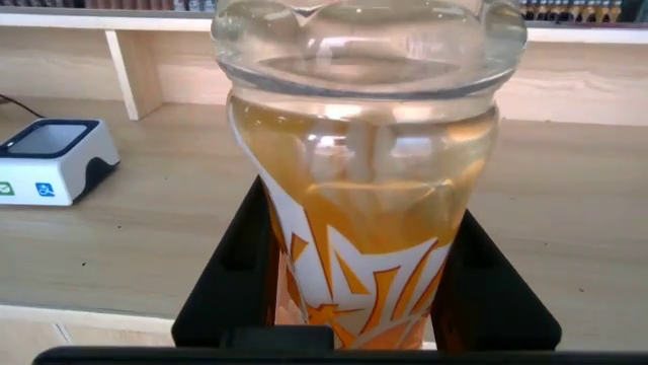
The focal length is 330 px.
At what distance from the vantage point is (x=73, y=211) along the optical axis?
0.332m

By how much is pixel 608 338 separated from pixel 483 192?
17.6 cm

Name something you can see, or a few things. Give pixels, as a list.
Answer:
- bottle (365, 203)

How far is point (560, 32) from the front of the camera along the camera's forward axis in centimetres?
46.9

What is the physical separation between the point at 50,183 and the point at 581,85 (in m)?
0.759

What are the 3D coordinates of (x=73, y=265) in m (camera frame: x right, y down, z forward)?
(-0.207, 0.067, 0.272)

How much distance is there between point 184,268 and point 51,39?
60.3 cm

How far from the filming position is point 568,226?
0.337 meters

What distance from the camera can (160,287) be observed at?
256 millimetres

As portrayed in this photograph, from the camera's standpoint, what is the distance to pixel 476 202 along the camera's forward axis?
36.6cm

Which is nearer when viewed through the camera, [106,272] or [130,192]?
[106,272]

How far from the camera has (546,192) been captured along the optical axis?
38.6 centimetres

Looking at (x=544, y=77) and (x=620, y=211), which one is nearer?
(x=620, y=211)

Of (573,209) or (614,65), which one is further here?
(614,65)

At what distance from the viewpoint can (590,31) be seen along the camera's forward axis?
46.2cm

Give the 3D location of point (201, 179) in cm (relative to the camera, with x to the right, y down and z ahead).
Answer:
(-14.0, -0.5, 38.4)

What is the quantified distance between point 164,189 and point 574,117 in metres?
0.668

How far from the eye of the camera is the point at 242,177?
1.279 ft
